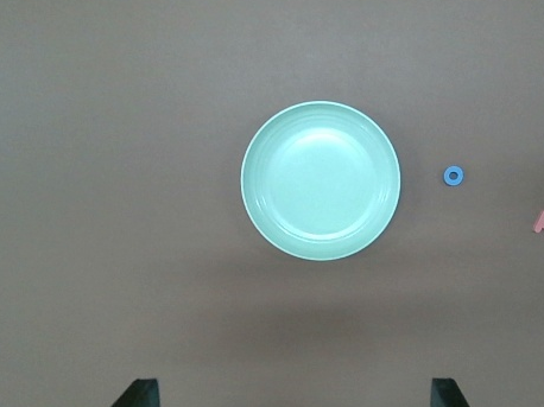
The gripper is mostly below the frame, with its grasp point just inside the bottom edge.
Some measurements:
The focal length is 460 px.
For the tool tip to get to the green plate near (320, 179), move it 0.3 centimeters to the right, 7.0 centimeters up and 42.8 centimeters forward.
